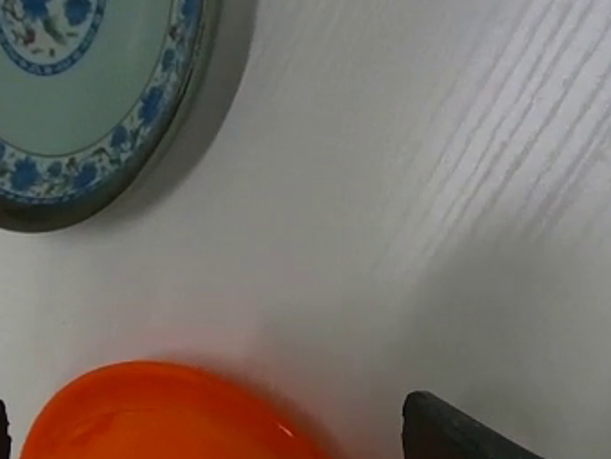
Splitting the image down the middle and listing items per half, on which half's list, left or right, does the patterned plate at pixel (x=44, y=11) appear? Left
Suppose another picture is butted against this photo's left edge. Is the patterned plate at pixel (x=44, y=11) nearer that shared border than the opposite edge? Yes
